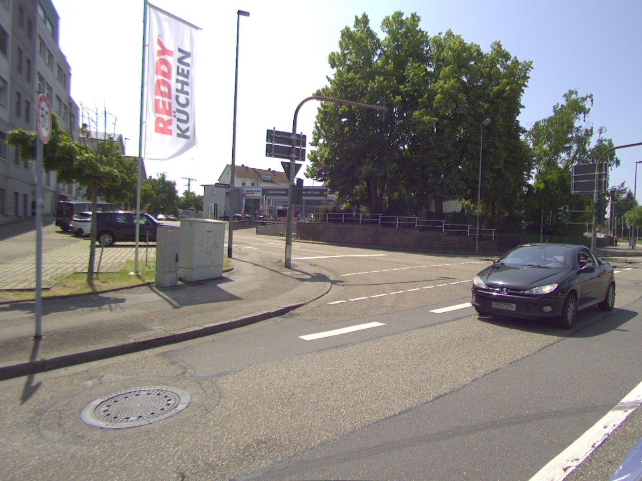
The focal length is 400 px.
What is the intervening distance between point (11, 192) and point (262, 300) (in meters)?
29.3

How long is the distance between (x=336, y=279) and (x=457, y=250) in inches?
806

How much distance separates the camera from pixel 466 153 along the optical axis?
108 feet

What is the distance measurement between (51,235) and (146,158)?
678 inches

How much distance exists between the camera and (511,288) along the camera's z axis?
21.9 ft

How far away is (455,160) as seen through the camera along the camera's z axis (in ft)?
106

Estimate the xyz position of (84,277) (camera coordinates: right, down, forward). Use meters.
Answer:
(-5.30, 0.81, 9.19)

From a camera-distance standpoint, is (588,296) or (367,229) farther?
(367,229)

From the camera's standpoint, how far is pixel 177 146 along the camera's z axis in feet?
37.7

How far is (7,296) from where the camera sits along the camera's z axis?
7622 millimetres

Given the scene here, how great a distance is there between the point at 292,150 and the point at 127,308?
8768mm

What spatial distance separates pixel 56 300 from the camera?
7.44m

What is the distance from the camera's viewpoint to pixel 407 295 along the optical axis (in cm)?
954

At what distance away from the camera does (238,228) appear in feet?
173

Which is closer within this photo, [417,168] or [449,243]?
[449,243]

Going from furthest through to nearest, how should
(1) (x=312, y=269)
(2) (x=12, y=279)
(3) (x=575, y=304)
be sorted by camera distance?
(1) (x=312, y=269) → (2) (x=12, y=279) → (3) (x=575, y=304)

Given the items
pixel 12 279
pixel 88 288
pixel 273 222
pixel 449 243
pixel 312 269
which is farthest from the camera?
pixel 273 222

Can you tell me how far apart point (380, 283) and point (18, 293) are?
846 centimetres

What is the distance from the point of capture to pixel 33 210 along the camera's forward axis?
1328 inches

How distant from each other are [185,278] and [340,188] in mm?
28583

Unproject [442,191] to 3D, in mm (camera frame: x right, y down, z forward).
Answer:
(10089, -3909, 32574)

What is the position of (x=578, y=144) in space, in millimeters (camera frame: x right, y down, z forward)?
(24902, -8876, 37275)
